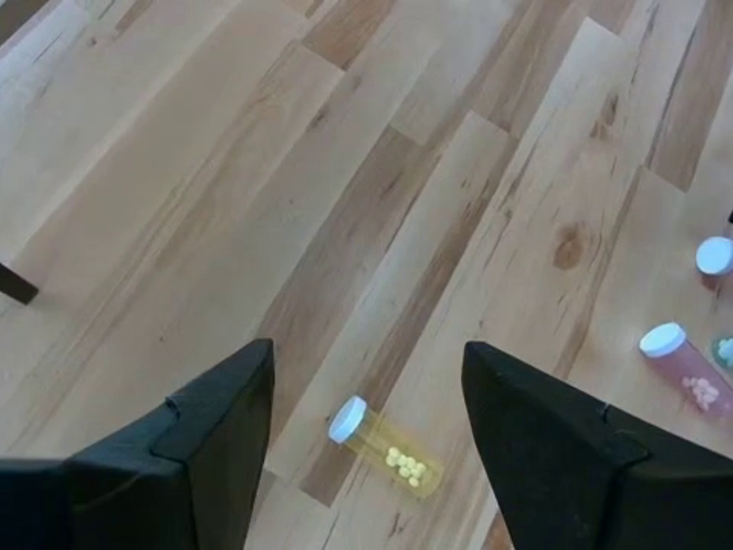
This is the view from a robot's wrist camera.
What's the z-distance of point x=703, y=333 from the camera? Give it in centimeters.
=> I'd say 36.0 centimeters.
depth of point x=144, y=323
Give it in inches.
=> Depth: 10.6 inches.
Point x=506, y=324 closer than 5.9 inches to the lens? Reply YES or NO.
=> NO
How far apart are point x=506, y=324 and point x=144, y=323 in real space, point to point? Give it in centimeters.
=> roughly 22.2 centimeters
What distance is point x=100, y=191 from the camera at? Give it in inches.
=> Close to 11.1 inches.
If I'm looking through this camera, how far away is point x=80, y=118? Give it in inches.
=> Its depth is about 11.5 inches.
